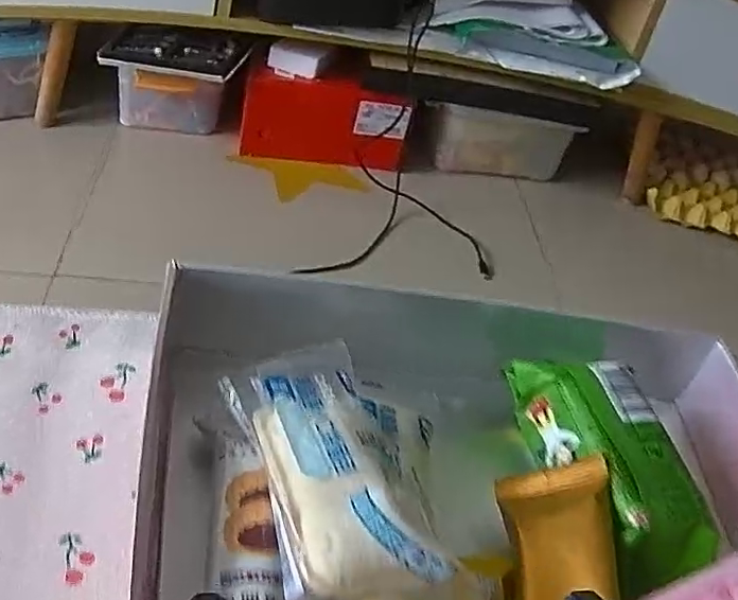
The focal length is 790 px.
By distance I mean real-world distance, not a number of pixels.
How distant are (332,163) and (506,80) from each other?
257 mm

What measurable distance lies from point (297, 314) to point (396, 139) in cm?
77.8

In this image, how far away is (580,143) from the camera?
1264mm

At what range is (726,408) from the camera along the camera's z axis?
0.33m

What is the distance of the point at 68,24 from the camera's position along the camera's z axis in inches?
36.72

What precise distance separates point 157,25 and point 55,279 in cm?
38.0

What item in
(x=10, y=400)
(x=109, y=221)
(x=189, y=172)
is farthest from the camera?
(x=189, y=172)

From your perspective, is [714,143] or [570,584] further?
[714,143]

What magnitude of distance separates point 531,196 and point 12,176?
71.1 cm

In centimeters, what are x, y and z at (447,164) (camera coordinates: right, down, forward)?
(11.1, -19.4, 111.5)

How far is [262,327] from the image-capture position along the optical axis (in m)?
0.31

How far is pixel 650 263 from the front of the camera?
1.07 meters

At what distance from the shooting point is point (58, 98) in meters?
1.01

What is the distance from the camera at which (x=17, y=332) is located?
1.008 ft

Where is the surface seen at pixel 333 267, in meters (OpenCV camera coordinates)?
(-0.041, -0.038, 0.910)

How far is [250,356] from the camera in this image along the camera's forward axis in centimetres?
31.5

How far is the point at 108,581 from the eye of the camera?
23.5 centimetres

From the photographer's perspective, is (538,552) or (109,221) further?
(109,221)

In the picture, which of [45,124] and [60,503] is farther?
[45,124]

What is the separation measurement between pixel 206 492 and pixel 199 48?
81.7 cm

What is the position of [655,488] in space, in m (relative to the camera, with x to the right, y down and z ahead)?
(0.101, 0.064, 0.260)

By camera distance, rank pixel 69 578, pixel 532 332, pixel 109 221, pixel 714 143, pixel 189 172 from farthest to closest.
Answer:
pixel 714 143, pixel 189 172, pixel 109 221, pixel 532 332, pixel 69 578

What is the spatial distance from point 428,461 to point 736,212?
3.596 ft
